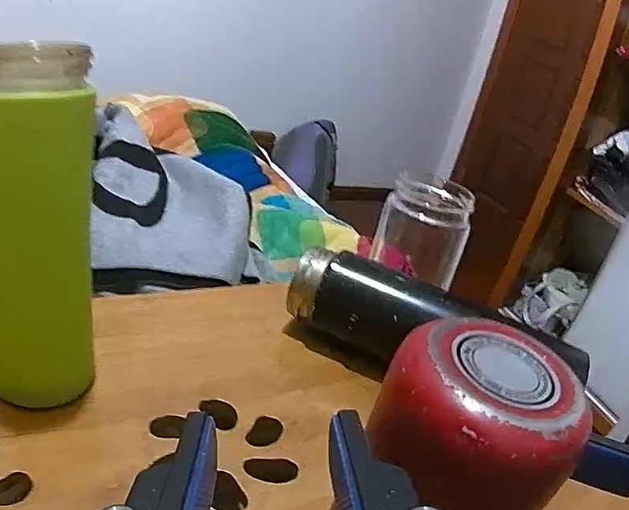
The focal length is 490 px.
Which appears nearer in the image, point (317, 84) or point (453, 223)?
point (453, 223)

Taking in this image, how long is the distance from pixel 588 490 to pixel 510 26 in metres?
2.517

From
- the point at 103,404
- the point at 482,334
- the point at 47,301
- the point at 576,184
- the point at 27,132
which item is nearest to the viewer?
the point at 482,334

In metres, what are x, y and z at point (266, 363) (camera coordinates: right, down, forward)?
(-0.031, 0.069, 0.309)

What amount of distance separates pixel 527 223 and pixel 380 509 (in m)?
1.618

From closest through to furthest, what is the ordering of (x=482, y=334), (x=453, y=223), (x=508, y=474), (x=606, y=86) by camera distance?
(x=508, y=474) < (x=482, y=334) < (x=453, y=223) < (x=606, y=86)

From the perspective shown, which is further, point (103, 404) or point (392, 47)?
point (392, 47)

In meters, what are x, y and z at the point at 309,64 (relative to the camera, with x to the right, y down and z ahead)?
(-0.012, -0.797, 1.943)

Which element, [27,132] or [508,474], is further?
[27,132]

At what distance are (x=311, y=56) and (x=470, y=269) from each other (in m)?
1.176

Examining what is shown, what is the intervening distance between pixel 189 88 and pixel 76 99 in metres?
1.710

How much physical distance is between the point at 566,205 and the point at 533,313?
39.5 cm

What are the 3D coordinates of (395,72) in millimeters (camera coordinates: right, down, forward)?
(388, -867, 2184)

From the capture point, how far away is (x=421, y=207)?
0.346 m

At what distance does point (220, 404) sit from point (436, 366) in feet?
0.594

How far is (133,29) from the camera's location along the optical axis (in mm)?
1509

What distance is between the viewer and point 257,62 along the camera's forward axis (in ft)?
5.987

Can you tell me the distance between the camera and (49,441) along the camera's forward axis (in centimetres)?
20.6

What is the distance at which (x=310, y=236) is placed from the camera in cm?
67.6

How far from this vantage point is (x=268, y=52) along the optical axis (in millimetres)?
1827

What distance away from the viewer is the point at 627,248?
1.280 metres

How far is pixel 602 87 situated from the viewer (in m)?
1.319

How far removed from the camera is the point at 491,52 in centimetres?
234.1
